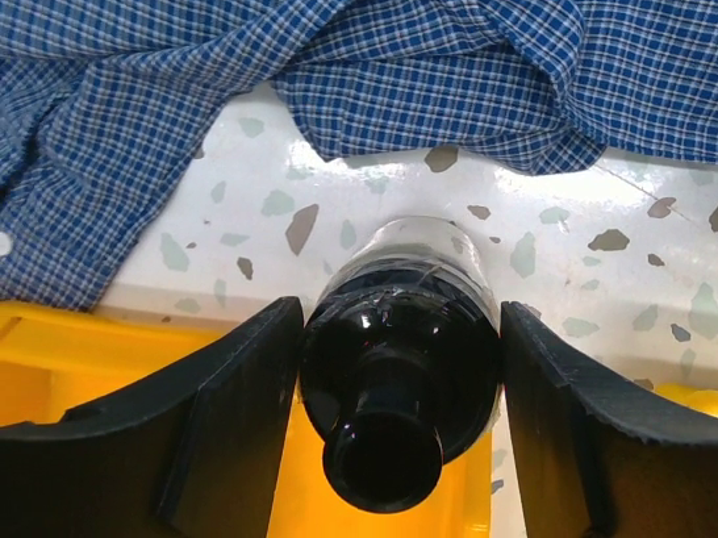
Q1. Which way is the divided yellow tray located at (62, 359) from the gripper, left or right?
A1. left

Q2. What about the bottle located at (401, 359), within 4.9 centimetres of the jaw tips? Return a boolean.
A2. true

Q3. Would moving the gripper 6.2 centimetres in its pointing direction leave it still before the divided yellow tray located at (62, 359)? Return a boolean.
A3. false

